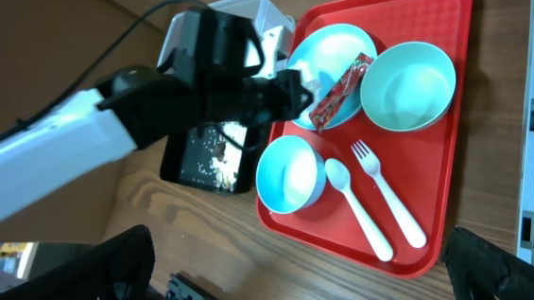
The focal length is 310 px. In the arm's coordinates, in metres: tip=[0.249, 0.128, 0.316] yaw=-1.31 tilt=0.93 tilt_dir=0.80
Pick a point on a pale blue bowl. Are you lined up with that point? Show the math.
Pale blue bowl: at (408, 83)
Spot straight below the gripper: (463, 236)
Gap right in the image ~ -0.038 m
Gap up in the image ~ 0.202 m
Image right, in the arm's axes = (cos(yaw), sin(yaw)) = (cos(-1.31), sin(-1.31)) = (0.258, -0.966)
Image up, in the arm's axes = (-sin(yaw), cos(yaw)) = (0.966, 0.258)
Move = gap right * image right + gap up * image up = -0.038 * (0.258, -0.966) + 0.202 * (0.966, 0.258) = (0.185, 0.089) m
New position = tip + move = (0.249, 0.128) + (0.185, 0.089) = (0.434, 0.217) m
Distance to move = sqrt(0.185**2 + 0.089**2) = 0.205 m
Lined up (within 0.02 m)? 0.205 >= 0.02, so no
